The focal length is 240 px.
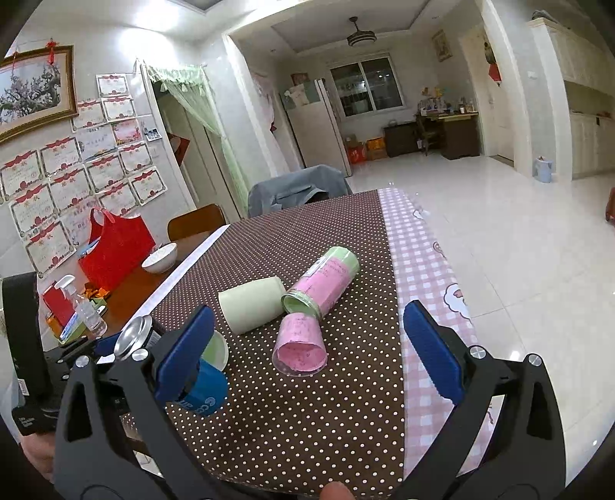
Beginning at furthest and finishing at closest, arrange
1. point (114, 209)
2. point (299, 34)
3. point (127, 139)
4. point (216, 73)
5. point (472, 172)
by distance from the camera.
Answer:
point (299, 34), point (472, 172), point (216, 73), point (127, 139), point (114, 209)

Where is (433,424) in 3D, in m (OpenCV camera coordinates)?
(0.126, 0.186, 0.157)

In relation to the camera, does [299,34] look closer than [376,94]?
Yes

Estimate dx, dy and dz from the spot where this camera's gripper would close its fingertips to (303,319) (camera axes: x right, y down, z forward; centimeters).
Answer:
(-0.7, 6.8, 16.5)

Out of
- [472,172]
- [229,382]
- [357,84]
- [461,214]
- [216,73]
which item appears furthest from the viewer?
[357,84]

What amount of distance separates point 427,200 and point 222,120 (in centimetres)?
234.9

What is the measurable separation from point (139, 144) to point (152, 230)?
24.11 inches

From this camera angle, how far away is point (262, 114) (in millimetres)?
2440

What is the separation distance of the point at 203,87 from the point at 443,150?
364.1 cm

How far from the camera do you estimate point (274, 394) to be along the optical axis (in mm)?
255

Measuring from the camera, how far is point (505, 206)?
1.616 meters

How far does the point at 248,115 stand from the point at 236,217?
117.2 cm

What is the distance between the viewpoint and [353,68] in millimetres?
4027

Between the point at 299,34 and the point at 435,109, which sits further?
the point at 435,109

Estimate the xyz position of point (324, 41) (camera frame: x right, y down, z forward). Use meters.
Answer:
(0.319, -3.758, 3.375)

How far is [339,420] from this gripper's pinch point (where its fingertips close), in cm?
18.1

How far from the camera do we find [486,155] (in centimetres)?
287.1

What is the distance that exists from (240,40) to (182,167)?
1.893 meters

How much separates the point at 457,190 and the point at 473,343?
2.559 m

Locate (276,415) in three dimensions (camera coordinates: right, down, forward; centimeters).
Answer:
(-3.8, 21.3, 22.5)

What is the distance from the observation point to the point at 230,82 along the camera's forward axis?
207.7 cm

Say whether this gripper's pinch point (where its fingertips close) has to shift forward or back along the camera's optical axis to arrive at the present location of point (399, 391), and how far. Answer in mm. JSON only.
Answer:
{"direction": "forward", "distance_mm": 77}

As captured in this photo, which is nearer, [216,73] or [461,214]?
[461,214]

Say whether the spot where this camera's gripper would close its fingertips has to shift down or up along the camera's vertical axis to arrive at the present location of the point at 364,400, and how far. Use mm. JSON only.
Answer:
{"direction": "down", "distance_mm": 144}

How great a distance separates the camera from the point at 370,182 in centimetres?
330.5

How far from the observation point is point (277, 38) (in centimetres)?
270.9

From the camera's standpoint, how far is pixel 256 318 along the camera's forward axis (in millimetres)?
353
